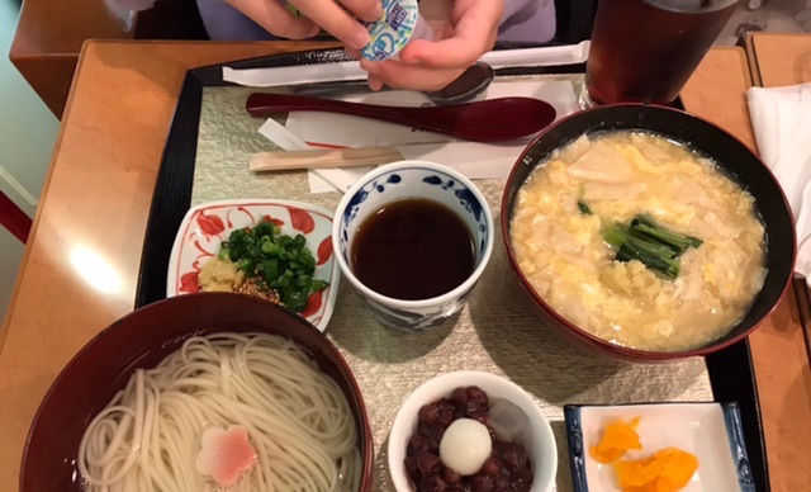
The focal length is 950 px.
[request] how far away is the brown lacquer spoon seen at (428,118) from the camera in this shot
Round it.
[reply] Seen from the camera, the brown lacquer spoon seen at (428,118) lies at a depth of 23 inches.
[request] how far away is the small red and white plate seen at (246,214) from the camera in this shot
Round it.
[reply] Seen from the camera, the small red and white plate seen at (246,214) lies at a depth of 21 inches.
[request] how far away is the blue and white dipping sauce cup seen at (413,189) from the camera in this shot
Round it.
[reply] Seen from the camera, the blue and white dipping sauce cup seen at (413,189) lies at a depth of 20 inches.
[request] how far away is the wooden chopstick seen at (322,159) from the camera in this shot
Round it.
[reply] Seen from the camera, the wooden chopstick seen at (322,159) lies at a depth of 22 inches.
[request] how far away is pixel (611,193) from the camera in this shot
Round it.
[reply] Seen from the camera, pixel (611,193) lies at a depth of 20 inches.
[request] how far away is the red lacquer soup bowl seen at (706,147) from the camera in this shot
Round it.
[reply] Seen from the camera, the red lacquer soup bowl seen at (706,147) lies at a depth of 21 inches.
